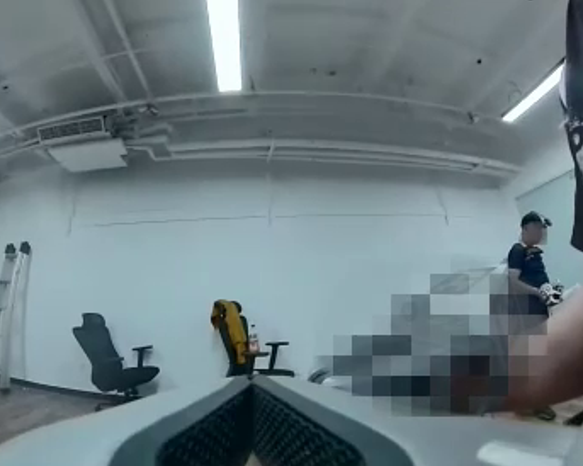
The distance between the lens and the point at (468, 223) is 381 cm.
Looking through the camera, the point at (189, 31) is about 208 cm away.
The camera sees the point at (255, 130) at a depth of 330 cm.
